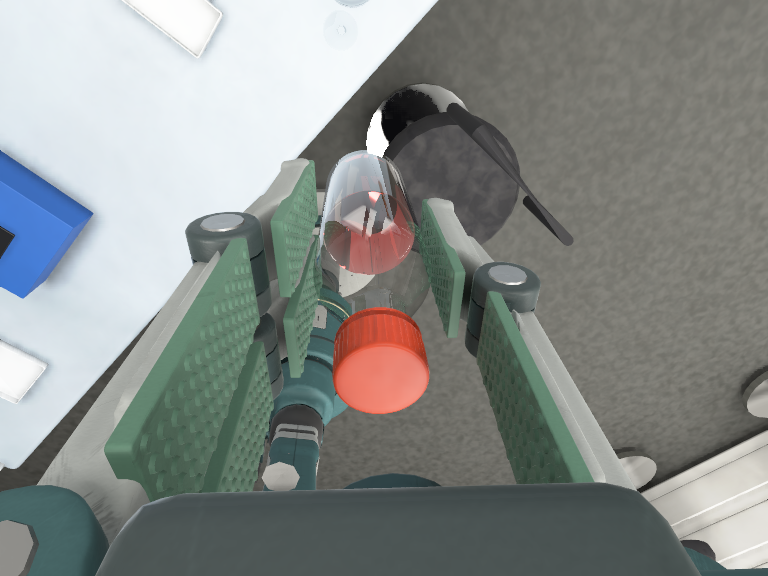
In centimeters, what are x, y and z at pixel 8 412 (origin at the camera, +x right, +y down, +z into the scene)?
(-118.6, 39.3, 134.2)

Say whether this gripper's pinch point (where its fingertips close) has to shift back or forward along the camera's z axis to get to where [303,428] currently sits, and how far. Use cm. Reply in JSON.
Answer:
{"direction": "forward", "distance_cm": 79.5}

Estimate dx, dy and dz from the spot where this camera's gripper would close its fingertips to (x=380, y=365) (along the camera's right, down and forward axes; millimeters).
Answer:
(5, 38, -57)

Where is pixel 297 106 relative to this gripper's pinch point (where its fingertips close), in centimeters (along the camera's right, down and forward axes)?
(-18.2, -37.8, 74.8)

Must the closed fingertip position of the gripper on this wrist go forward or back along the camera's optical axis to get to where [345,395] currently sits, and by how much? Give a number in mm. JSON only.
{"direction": "back", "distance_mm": 52}

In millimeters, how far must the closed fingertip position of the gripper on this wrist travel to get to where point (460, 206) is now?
1086

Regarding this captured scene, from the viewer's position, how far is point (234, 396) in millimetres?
109

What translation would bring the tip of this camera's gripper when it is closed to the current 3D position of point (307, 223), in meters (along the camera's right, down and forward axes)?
(-0.023, -0.008, -0.015)

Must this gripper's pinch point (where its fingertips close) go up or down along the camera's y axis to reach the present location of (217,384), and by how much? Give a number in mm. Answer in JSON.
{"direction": "down", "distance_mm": 36}

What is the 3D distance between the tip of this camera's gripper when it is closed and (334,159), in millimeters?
1747

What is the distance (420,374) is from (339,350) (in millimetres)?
24

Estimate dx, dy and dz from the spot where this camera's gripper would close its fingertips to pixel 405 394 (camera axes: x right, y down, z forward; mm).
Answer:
(12, 48, -51)

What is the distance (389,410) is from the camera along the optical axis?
0.128 metres

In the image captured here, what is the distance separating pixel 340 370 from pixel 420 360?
0.022 meters

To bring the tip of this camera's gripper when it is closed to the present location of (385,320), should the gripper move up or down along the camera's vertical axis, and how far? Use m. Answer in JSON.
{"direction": "down", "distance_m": 0.026}

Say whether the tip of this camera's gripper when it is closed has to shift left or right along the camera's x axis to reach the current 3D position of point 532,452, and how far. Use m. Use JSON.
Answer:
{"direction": "right", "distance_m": 0.036}

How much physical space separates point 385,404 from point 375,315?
2.7cm

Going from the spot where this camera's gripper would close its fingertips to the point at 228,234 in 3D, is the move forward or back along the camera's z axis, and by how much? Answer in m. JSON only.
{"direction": "back", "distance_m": 0.065}

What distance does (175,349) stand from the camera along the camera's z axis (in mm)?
72

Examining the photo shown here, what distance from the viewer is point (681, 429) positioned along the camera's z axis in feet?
9.587
